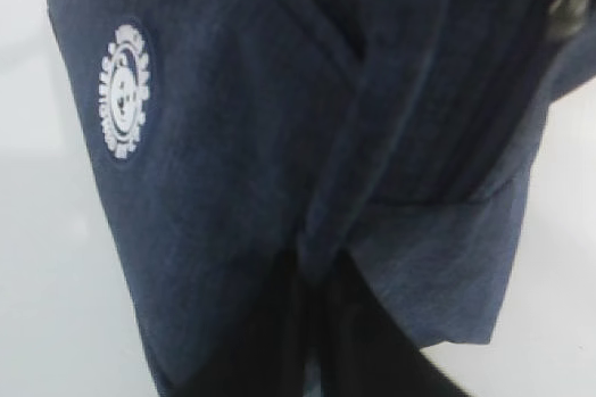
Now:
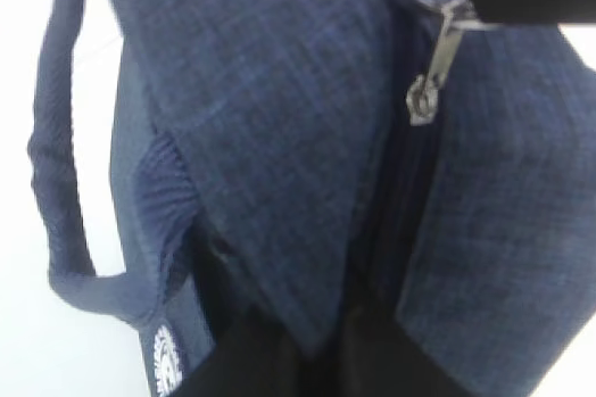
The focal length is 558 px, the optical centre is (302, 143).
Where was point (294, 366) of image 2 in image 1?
on the gripper
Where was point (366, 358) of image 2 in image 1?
on the gripper
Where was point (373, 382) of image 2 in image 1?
on the gripper
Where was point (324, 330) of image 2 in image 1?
on the gripper
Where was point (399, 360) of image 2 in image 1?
on the gripper
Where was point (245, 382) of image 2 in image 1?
on the gripper
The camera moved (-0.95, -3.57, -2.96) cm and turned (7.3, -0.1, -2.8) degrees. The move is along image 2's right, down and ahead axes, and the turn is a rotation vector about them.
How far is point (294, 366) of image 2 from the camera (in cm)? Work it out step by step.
Same point in image 1: it moves with the camera, so can't triangulate
Depth ≈ 7.7 cm
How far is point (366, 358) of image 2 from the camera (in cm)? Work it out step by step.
Same point in image 1: it moves with the camera, so can't triangulate
Depth ≈ 7.8 cm
